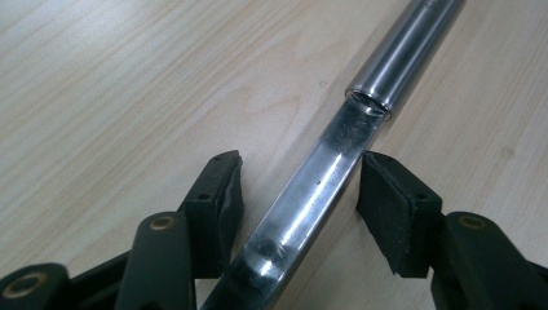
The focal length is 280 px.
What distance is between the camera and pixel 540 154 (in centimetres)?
12.2

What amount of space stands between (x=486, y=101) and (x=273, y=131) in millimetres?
102

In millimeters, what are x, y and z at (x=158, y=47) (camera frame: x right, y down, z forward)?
(-56, -52, 135)

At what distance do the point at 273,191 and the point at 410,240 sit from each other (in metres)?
0.06

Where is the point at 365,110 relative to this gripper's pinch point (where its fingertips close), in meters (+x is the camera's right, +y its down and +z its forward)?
(0.028, -0.026, 0.001)

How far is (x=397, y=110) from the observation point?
4.55 inches

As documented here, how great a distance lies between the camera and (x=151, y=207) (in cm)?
10.9

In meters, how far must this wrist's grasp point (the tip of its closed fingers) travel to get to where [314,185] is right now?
0.01

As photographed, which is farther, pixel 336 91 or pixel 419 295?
pixel 336 91

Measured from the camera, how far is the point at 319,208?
10.2 cm

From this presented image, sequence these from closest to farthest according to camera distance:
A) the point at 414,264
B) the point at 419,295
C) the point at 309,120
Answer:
the point at 414,264 → the point at 419,295 → the point at 309,120

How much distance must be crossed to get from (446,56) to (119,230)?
0.17 m

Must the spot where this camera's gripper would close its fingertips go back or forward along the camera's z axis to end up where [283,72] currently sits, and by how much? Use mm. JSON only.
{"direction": "forward", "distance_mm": 19}

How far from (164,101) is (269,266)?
3.34 inches

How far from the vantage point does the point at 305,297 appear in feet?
0.33

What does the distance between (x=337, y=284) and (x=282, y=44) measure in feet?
0.36

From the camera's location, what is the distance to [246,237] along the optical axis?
0.324 ft

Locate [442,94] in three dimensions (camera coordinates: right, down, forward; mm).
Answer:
(79, -28, 131)

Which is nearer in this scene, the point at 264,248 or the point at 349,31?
the point at 264,248

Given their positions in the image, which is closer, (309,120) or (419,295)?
(419,295)

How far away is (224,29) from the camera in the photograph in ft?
0.46

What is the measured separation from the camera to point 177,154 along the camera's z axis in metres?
0.12

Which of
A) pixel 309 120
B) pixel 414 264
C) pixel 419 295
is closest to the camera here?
pixel 414 264

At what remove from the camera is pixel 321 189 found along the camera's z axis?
0.342 feet

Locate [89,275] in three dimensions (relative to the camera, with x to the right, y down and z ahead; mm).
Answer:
(-39, 26, 59)

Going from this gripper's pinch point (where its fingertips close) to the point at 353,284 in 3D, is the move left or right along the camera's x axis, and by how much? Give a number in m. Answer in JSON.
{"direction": "right", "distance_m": 0.019}

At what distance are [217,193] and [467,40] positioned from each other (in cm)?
15.0
